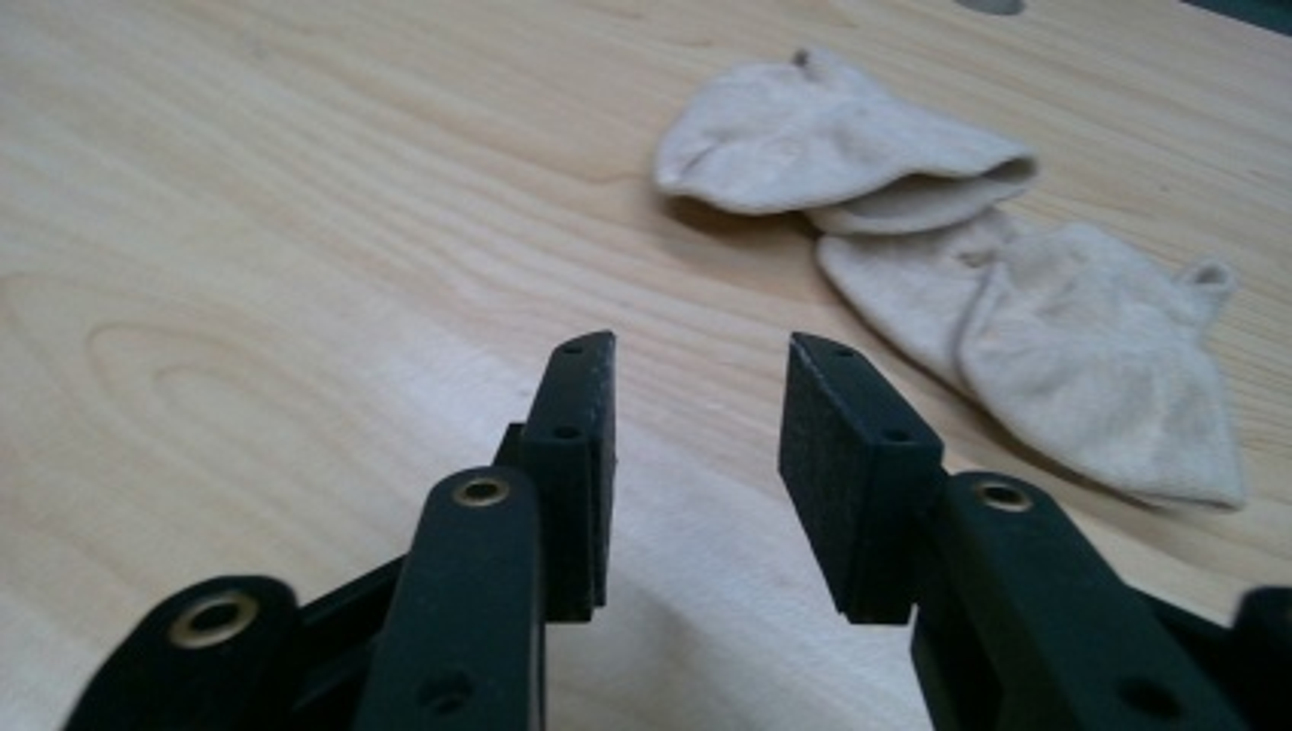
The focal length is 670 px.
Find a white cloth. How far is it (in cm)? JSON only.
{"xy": [790, 138], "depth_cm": 19.7}
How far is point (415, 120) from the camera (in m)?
0.214
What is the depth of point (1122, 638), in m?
0.051
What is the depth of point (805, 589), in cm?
13.7
